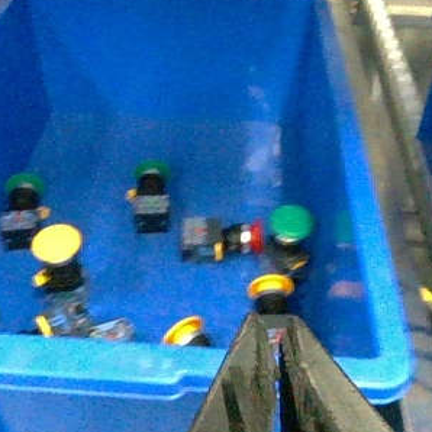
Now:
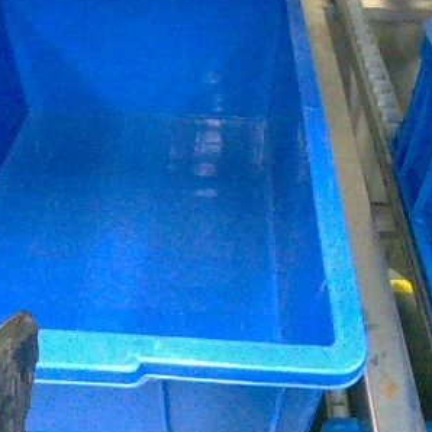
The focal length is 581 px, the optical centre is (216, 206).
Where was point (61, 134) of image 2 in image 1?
[85, 136]
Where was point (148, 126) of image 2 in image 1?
[173, 130]
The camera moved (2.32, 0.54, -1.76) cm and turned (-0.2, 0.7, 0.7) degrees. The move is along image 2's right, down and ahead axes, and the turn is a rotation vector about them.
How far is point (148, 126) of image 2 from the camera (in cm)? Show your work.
In image 1: (173, 130)
Lens distortion: small
With the camera's turn undone = (173, 130) rotated by (0.2, -0.7, -0.7) degrees = (165, 128)
Disparity in x = 165 − 148 = 17 px
Pixels from centre = 165 − 216 = -51 px
Depth = (focal length × move right − pixels from centre × move ahead) / disparity = (581 × 2.32 − (-51) × (-1.76)) / 17 = (1347.92 − 89.76) / 17 = 1258.16 / 17 = 74.0 cm
